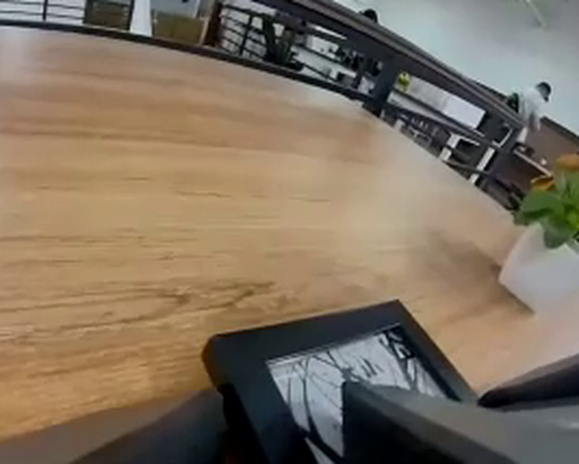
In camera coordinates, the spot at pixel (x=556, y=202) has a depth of 22.9 centimeters.
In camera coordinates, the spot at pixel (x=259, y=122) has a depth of 39.0 centimeters.
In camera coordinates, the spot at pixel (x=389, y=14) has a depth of 509.4 centimeters.
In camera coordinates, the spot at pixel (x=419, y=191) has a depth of 40.6 centimeters.
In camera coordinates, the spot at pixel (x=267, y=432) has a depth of 10.2 centimeters.
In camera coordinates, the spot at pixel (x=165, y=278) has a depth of 14.7 centimeters.
